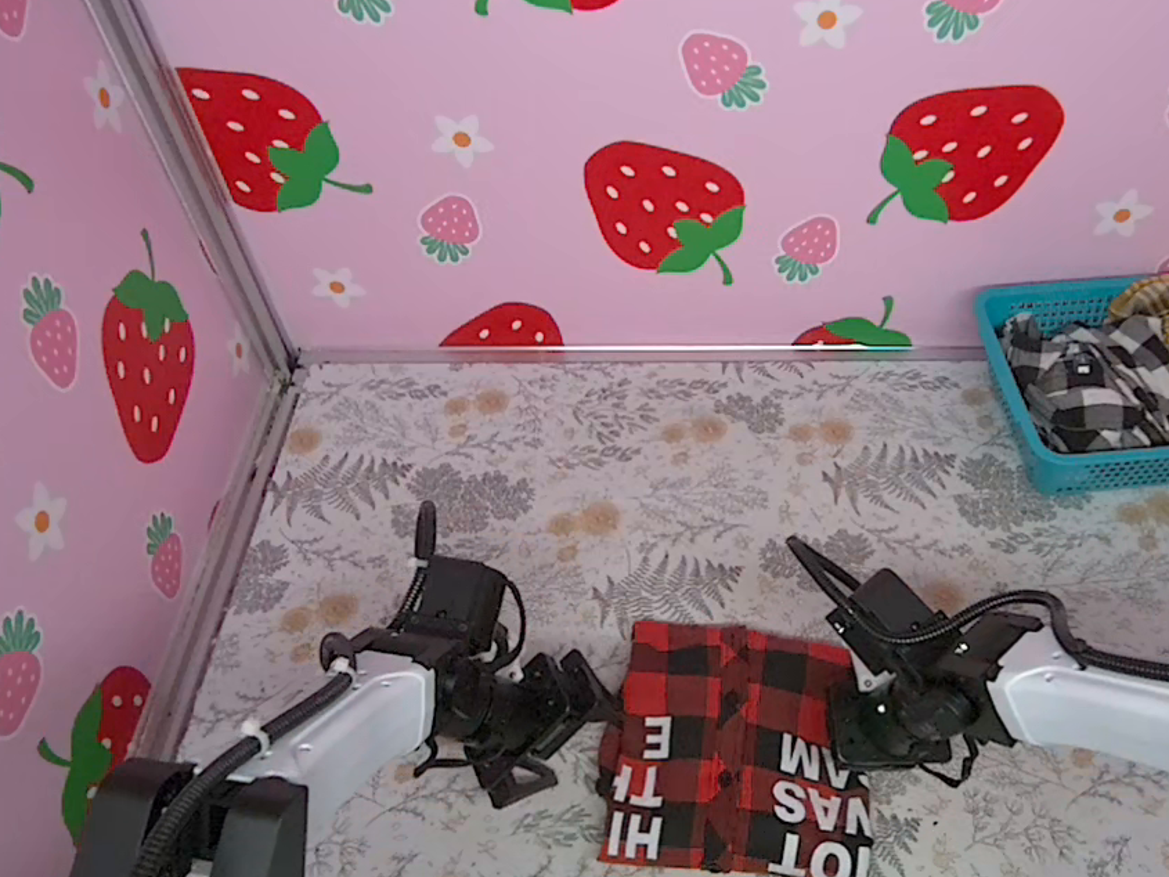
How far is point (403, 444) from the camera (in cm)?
115.0
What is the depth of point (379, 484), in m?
1.113
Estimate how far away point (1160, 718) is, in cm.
54.2
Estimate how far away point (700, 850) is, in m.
0.828
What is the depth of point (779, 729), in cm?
88.5
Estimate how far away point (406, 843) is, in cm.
87.2
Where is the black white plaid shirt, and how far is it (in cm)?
(1086, 392), 106.4 cm
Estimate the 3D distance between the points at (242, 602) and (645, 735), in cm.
44.5
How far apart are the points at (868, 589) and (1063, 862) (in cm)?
33.3
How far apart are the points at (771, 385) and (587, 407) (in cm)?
22.1
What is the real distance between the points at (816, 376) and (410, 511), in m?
0.495
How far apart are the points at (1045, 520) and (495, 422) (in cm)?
62.4
